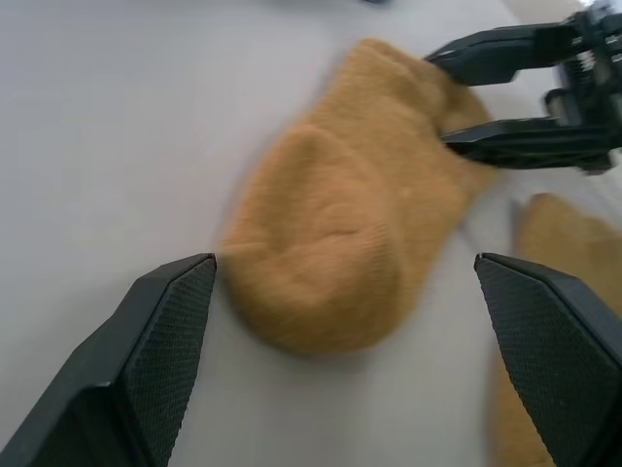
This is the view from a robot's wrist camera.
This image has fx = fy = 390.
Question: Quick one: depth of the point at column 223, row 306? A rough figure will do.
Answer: 0.11 meters

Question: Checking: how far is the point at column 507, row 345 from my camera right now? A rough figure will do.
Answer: 0.09 meters

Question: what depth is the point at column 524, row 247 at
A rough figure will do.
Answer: 0.20 meters

